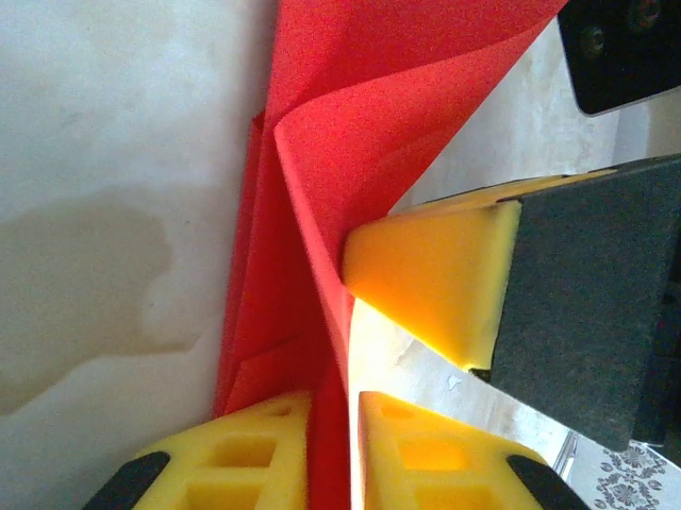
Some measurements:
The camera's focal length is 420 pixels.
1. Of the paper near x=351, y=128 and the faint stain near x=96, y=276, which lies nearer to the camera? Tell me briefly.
I'd say the faint stain.
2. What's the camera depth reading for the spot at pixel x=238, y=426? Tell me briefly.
Looks like 7.3 cm.
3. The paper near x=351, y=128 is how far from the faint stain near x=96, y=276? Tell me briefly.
Just about 5.7 cm.
